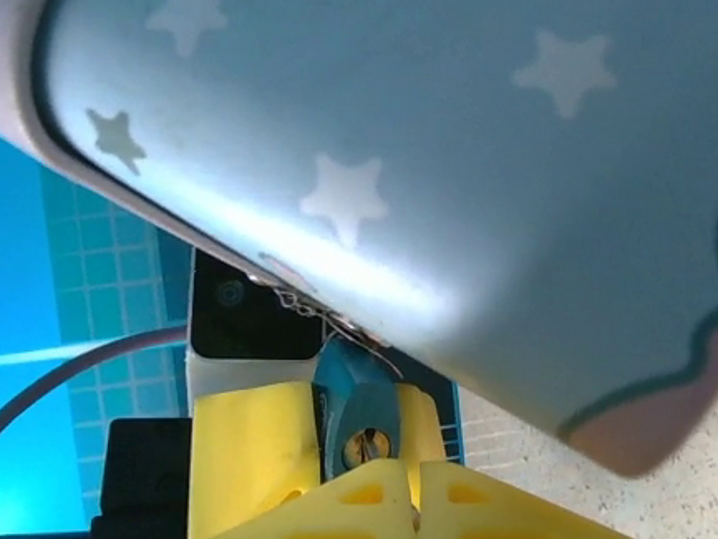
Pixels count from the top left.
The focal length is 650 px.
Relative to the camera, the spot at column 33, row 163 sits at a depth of 69.5 centimeters.
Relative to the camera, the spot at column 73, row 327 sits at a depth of 70.6 centimeters.
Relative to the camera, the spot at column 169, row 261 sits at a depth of 71.2 centimeters.
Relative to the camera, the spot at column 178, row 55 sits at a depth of 6.4 centimeters.
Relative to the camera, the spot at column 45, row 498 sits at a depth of 71.6 centimeters.
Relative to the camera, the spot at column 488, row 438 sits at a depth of 55.9 centimeters.
